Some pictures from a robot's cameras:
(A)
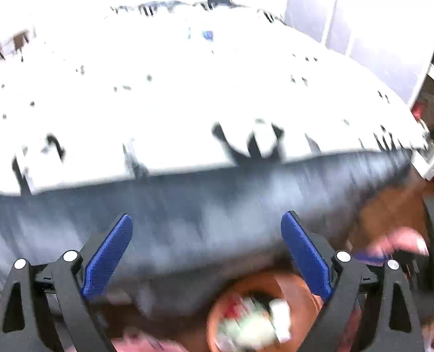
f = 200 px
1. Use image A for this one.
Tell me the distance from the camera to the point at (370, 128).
27.3 centimetres.
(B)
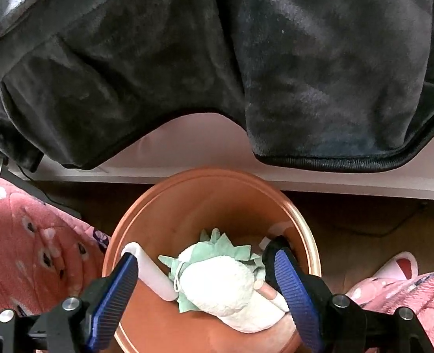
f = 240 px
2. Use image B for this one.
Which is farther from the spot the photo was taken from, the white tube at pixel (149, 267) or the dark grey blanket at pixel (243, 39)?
The white tube.
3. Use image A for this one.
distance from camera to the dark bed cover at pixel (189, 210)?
16.7 centimetres.
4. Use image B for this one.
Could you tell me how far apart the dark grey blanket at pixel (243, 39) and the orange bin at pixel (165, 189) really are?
20.0 centimetres.
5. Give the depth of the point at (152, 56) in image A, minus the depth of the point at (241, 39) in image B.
26.0 centimetres.
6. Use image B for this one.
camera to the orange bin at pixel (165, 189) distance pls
27.2 centimetres.
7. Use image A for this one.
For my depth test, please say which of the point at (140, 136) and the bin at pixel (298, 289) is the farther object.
The bin at pixel (298, 289).
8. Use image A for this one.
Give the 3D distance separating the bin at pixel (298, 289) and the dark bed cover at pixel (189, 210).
36.6 centimetres.
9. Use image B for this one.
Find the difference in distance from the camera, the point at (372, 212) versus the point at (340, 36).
31.1 centimetres.
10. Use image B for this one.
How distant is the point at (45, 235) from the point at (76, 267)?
6.0 centimetres.
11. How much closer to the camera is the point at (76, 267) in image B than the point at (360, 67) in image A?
18.7 centimetres.
